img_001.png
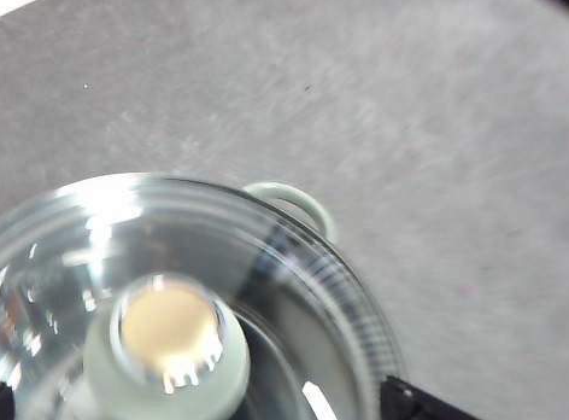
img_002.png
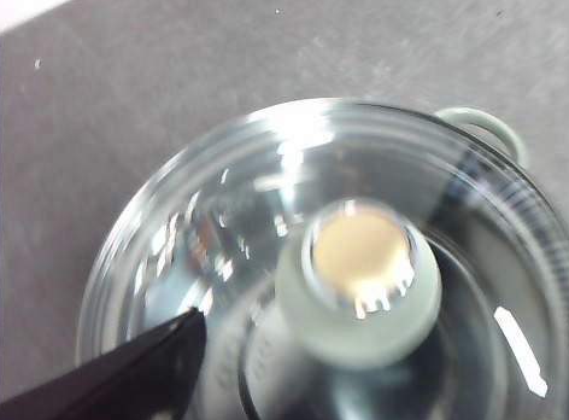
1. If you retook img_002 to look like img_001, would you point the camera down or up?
up
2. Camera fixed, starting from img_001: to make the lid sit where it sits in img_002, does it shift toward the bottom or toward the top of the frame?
toward the top
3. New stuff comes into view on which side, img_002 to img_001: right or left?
right
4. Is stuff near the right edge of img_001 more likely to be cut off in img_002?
yes
